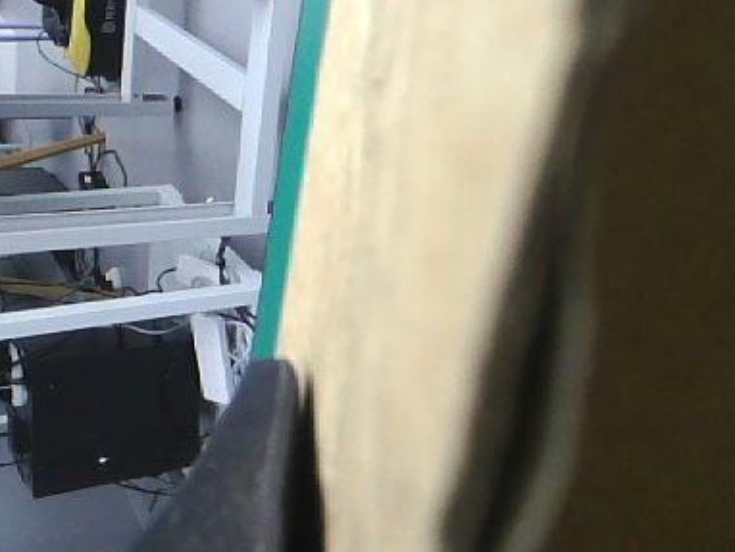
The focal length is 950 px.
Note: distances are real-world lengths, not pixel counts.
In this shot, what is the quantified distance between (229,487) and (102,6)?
10.978ft

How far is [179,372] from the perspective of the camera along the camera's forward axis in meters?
2.595

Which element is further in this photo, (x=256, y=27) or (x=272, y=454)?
(x=256, y=27)

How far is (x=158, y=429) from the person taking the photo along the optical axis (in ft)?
8.587

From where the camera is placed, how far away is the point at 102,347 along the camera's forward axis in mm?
2508

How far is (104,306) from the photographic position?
2.230m

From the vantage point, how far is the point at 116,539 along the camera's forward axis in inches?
121.61

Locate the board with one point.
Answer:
(462, 150)

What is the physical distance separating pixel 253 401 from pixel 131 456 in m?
2.616

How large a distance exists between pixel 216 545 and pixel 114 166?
3.764 m

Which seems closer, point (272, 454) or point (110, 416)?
point (272, 454)

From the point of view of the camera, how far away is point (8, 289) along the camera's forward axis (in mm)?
3311

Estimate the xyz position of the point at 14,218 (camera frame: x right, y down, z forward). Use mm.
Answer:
(-827, -134, 2185)

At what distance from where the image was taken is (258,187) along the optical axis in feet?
8.073

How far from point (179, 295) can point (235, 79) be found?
599 mm

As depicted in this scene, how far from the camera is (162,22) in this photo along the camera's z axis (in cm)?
286.2

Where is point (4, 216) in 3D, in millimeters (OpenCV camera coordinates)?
(-865, -141, 2224)
